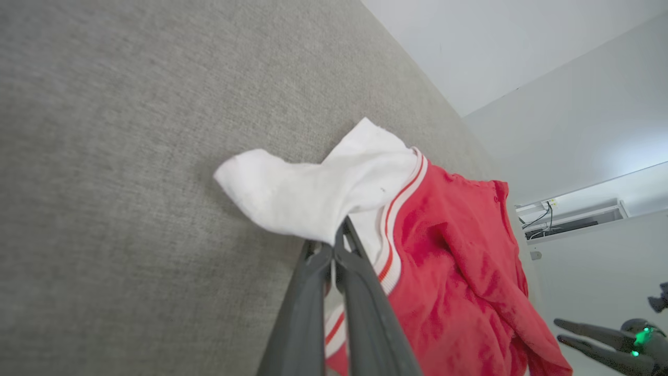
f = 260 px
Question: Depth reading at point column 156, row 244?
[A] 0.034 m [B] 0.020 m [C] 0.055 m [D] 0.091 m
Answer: [D] 0.091 m

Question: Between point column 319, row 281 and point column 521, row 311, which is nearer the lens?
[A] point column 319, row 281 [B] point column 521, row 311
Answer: [A] point column 319, row 281

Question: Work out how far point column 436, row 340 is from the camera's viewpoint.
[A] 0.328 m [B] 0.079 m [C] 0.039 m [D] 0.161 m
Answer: [D] 0.161 m

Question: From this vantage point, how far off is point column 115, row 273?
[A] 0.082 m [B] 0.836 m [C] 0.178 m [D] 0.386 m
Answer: [A] 0.082 m

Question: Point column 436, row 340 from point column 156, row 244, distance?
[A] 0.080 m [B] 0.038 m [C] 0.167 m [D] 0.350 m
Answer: [C] 0.167 m

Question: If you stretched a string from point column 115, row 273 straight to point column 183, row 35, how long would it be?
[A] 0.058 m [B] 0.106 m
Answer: [B] 0.106 m

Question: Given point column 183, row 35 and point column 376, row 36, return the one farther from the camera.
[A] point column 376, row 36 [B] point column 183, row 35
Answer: [A] point column 376, row 36

